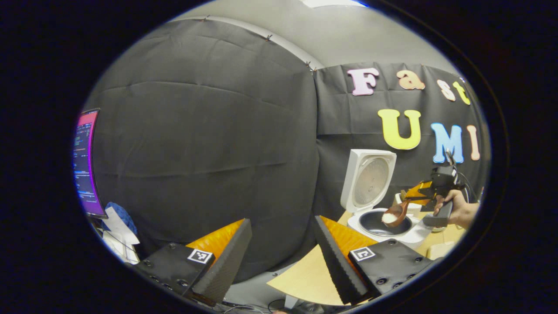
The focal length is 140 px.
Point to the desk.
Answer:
[305, 279]

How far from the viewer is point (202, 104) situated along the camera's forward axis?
0.484 meters

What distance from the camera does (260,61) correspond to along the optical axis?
699mm

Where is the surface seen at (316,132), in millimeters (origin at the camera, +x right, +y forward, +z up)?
(321, 1151, 264)

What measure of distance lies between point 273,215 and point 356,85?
133.4 cm

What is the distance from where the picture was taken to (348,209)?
1.437 ft

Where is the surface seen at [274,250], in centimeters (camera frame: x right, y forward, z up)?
(-3.8, 81.4, -75.7)

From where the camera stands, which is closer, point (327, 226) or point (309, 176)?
point (327, 226)

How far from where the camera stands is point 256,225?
72.9 cm

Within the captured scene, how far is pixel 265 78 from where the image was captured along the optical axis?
748 mm

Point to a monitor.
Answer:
(86, 161)

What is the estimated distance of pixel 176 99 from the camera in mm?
397

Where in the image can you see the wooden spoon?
(396,213)

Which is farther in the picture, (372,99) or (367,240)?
(372,99)

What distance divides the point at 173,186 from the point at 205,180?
0.483ft

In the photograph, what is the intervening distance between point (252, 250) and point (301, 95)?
4.399 ft

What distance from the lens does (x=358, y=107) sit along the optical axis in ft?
2.986

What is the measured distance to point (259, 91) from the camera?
0.718 m

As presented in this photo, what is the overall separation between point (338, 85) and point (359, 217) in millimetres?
1207

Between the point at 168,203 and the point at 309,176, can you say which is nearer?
the point at 168,203
